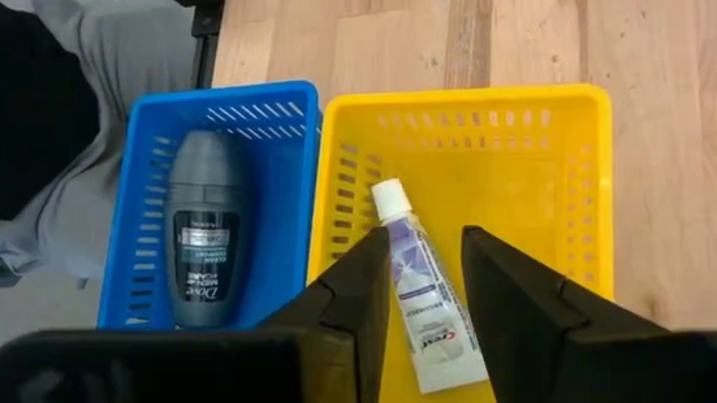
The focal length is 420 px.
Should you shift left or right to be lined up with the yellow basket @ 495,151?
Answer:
My answer: right.
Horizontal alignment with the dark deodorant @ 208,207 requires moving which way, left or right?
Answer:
Left, judging by the image.
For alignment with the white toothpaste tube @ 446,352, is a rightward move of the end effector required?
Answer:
yes
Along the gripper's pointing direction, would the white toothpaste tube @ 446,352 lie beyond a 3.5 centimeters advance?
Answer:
yes
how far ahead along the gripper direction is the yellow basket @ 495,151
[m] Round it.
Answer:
Looks like 0.10 meters.
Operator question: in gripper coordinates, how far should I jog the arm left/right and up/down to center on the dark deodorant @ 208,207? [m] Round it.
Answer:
Move 0.10 meters to the left and 0.04 meters down.
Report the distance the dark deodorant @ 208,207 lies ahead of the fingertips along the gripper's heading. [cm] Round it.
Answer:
The dark deodorant @ 208,207 is 10 centimeters ahead.
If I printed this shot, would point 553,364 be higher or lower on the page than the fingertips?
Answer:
Point 553,364 is lower in the shot.
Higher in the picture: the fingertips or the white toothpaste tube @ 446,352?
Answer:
The fingertips are higher in the picture.
